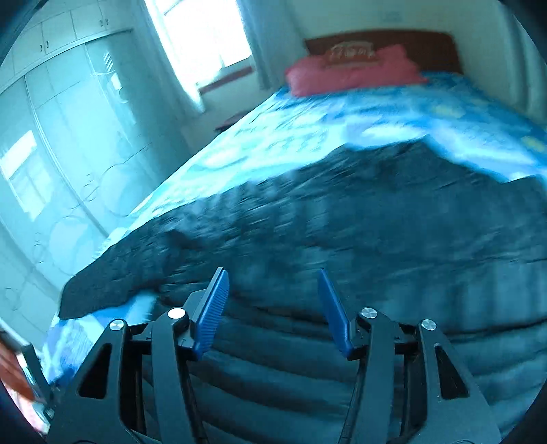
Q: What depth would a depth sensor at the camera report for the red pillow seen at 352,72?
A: ~0.867 m
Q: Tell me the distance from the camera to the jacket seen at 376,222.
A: ~0.218 m
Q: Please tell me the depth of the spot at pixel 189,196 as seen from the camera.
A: ~0.461 m
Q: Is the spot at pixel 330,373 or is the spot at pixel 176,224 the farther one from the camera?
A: the spot at pixel 176,224
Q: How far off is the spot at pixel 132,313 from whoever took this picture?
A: ~0.237 m
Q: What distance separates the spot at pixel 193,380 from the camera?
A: ~0.138 m
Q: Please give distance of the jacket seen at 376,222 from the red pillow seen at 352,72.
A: ~1.076 m
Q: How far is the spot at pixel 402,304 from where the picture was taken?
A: ~0.143 m
